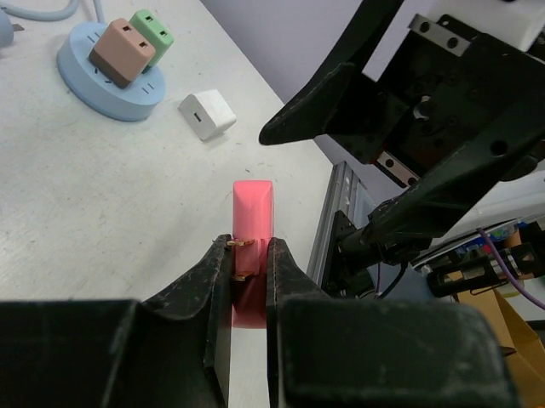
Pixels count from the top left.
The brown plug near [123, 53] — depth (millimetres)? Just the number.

297

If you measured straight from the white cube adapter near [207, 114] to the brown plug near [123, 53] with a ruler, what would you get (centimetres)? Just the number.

12.8

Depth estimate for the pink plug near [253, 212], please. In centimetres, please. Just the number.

13.6

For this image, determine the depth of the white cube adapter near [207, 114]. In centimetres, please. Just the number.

41.0

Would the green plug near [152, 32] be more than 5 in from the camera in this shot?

Yes

